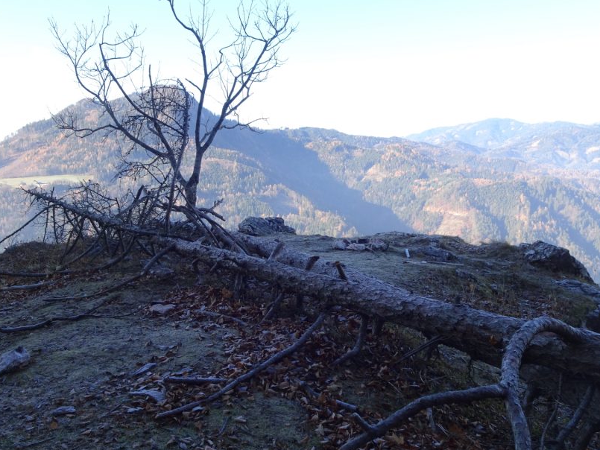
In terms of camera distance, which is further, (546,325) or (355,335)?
(355,335)

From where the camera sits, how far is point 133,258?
32.2ft

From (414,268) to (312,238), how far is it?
20.8 ft

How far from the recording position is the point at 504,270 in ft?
45.4

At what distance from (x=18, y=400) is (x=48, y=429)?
2.63ft

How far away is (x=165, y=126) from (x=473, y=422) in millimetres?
9558

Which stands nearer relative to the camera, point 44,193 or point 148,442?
point 148,442

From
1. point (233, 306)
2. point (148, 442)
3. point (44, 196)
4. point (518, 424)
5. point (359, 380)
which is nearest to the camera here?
point (518, 424)

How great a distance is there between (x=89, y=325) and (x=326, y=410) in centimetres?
386

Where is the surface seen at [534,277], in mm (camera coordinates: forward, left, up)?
(13381, -6727, -1525)

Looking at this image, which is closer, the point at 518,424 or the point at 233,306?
the point at 518,424

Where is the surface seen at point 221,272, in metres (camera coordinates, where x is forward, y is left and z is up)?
(7.82, 1.37, -0.83)

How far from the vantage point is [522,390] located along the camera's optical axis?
19.5ft

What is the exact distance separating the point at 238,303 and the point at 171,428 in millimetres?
3144

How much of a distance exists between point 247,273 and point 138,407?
2974 millimetres

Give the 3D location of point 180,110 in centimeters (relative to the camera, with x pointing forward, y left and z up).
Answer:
(1179, 312, 298)

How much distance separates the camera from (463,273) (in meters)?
11.9

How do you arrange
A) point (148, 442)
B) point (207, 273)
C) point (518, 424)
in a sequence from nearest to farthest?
point (518, 424), point (148, 442), point (207, 273)

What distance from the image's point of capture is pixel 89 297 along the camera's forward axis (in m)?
7.35

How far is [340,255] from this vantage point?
13.5 metres

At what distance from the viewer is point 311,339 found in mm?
5543

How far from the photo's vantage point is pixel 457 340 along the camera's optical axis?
4403mm

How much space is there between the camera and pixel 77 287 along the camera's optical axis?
8102 mm
